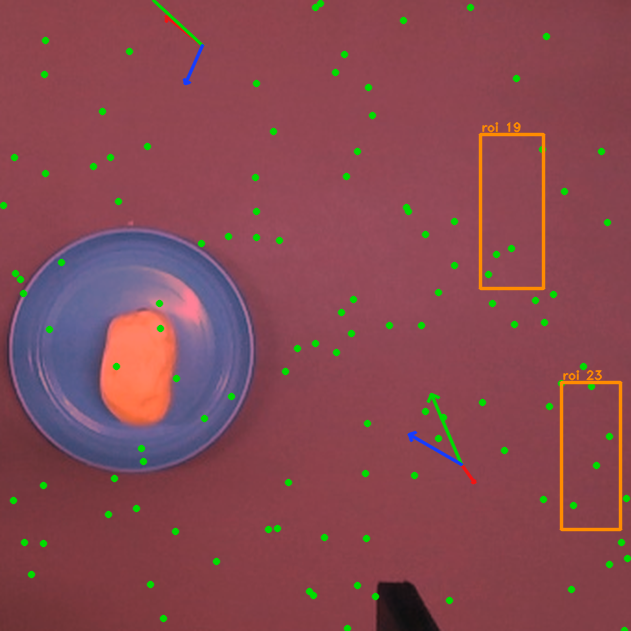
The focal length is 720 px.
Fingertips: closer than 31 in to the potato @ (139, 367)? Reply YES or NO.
YES
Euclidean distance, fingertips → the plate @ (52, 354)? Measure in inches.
17.5
